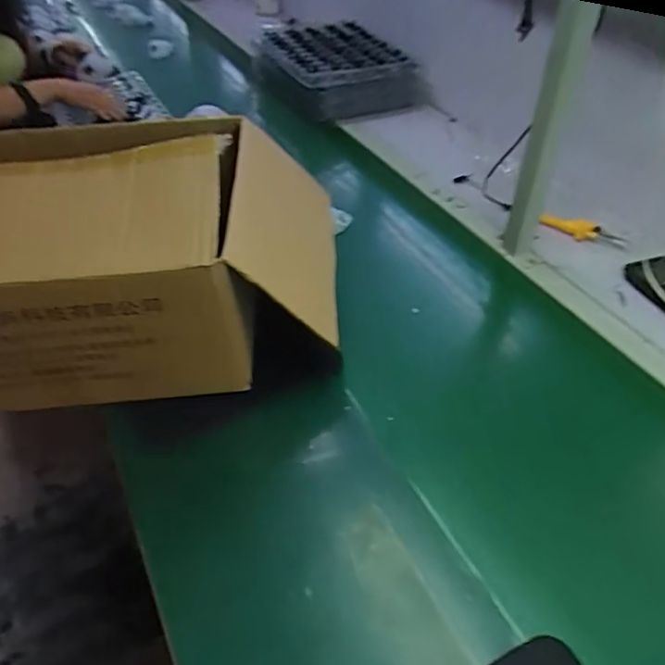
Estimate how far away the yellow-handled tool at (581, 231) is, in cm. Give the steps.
Edges: (539, 219), (625, 241)
Real size across the line of sight: about 16.2 cm
Size in pixels = sqrt((625 - 539)^2 + (241 - 219)^2) = 89 px
Focal length: about 560 px
Distance = focal length * real size / size in pixels = 560 * 16.2 / 89 = 101.9 cm
